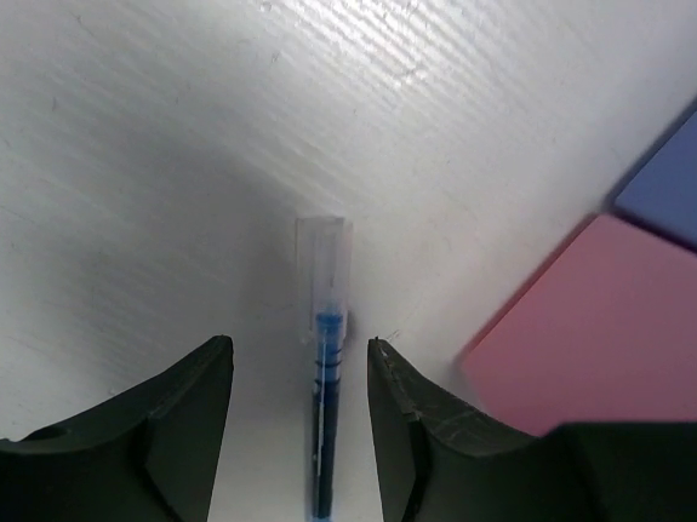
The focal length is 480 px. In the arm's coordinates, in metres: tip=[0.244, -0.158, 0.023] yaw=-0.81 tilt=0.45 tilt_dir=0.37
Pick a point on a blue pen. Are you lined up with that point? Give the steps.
Blue pen: pixel (321, 236)
Going straight down, the gripper lands at: (291, 327)
Error right in the image ~ 0.011 m
Error up in the image ~ 0.032 m
Image right, in the arm's axes = (cos(yaw), sin(yaw)) = (cos(-0.81), sin(-0.81)) = (0.689, -0.724)
Image up, in the arm's axes = (-sin(yaw), cos(yaw)) = (0.724, 0.689)
Move = error right * image right + error up * image up = 0.011 * (0.689, -0.724) + 0.032 * (0.724, 0.689) = (0.031, 0.014) m
New position = tip + move = (0.244, -0.158) + (0.031, 0.014) = (0.275, -0.144) m
Length of the move = sqrt(0.031**2 + 0.014**2) = 0.034 m
Lined up (within 0.02 m)? 0.034 >= 0.02, so no
